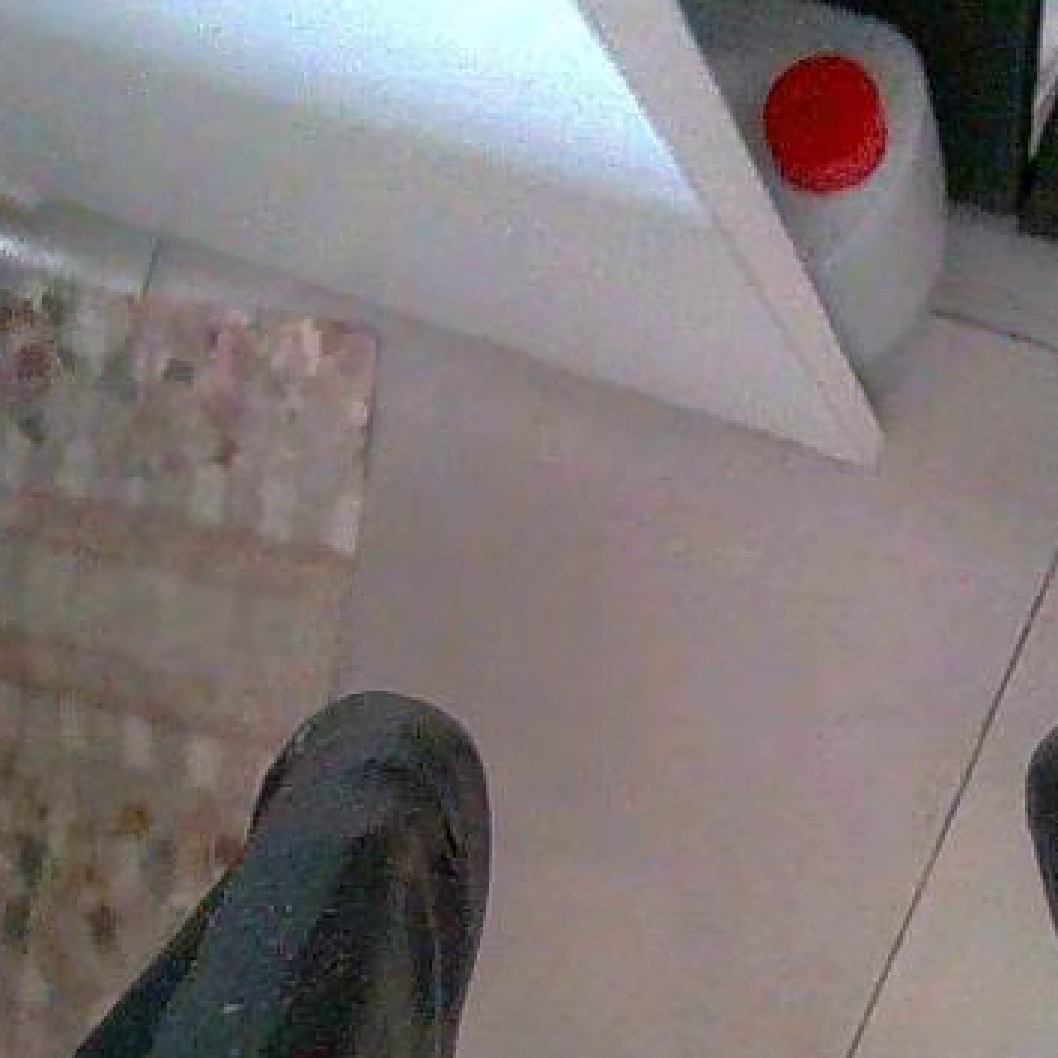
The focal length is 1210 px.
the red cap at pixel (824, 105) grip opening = 39 mm.
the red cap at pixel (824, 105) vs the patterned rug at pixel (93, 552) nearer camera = The red cap.
